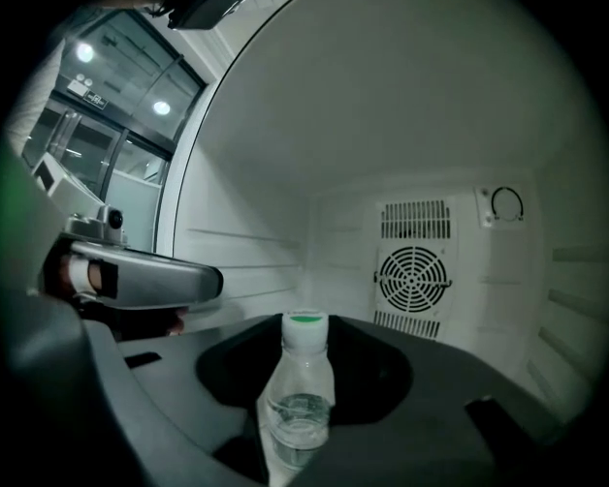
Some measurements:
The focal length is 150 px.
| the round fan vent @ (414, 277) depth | 14.4 centimeters |
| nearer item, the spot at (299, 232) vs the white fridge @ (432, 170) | the white fridge @ (432, 170) |
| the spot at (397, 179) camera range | 16.3 centimeters |
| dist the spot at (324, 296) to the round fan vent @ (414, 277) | 14.3 centimeters |
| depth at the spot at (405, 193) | 16.3 centimeters |
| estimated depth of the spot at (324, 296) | 23.8 centimeters |
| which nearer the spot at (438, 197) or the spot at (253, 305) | the spot at (438, 197) |
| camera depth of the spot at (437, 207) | 13.6 centimeters |
